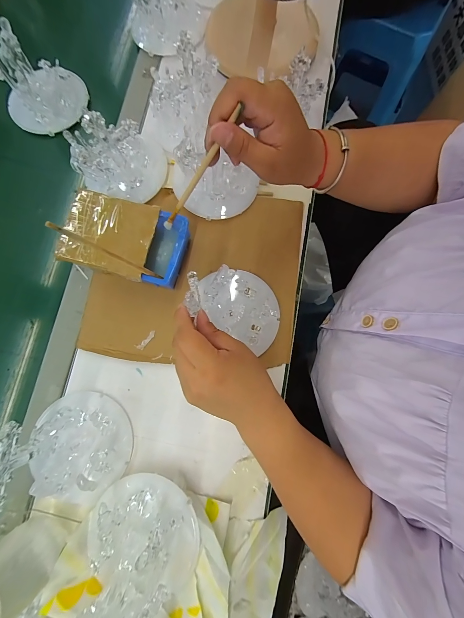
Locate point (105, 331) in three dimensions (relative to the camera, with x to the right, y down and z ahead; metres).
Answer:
(-0.181, 0.032, 0.363)

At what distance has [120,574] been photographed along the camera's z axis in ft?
0.909

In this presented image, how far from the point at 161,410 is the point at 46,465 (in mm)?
146

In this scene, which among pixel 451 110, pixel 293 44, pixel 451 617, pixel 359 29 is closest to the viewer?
pixel 451 617

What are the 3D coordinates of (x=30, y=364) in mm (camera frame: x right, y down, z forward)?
(-283, 78, 358)

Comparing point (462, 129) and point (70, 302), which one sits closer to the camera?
point (462, 129)

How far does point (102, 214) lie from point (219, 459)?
35.2cm

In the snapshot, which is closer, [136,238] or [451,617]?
[451,617]

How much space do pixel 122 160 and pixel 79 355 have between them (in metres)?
0.274

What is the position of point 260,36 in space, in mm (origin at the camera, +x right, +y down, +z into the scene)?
(48, -453, 423)

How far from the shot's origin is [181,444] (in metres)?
0.330

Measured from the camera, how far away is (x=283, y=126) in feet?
0.666

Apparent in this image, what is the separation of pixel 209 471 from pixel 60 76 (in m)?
0.642

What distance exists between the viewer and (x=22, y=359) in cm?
36.8

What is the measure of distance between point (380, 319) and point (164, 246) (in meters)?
0.284

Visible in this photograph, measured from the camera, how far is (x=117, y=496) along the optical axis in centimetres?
31.0

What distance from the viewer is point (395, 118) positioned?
1086 mm

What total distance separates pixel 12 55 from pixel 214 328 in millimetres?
537

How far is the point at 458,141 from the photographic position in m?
0.263

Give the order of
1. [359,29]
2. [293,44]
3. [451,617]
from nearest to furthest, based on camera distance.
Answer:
[451,617] → [293,44] → [359,29]

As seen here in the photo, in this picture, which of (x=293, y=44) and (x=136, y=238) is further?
(x=293, y=44)

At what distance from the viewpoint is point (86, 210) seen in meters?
0.332

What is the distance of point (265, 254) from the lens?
0.385 metres
